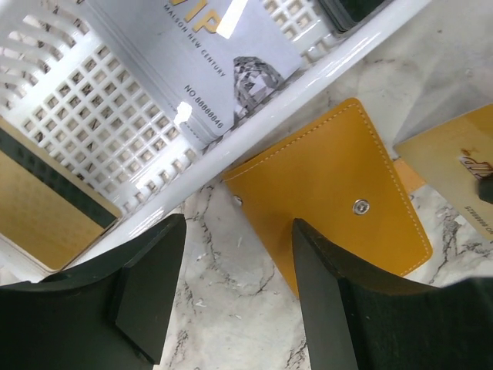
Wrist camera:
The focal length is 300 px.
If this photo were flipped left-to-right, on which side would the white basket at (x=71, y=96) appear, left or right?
right
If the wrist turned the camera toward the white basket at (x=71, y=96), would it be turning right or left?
left
